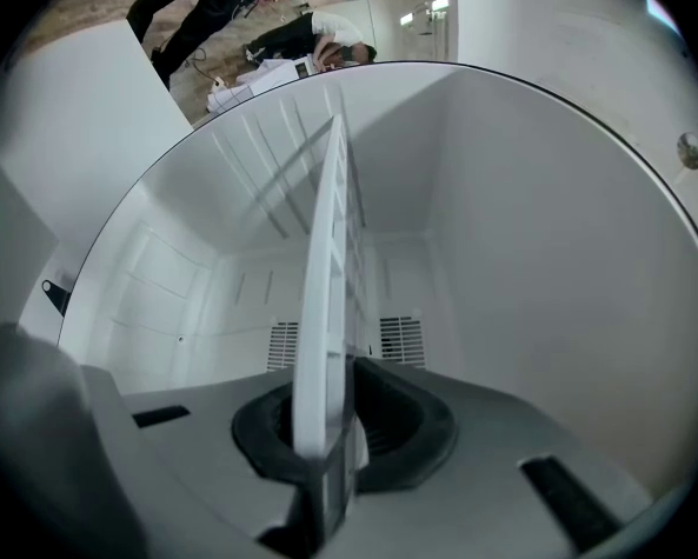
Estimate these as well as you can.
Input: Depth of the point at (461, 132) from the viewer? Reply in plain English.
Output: About 111 mm from the camera.
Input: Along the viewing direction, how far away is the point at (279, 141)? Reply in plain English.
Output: Approximately 143 mm.
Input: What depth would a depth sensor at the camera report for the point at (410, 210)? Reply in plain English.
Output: Maybe 224 mm.
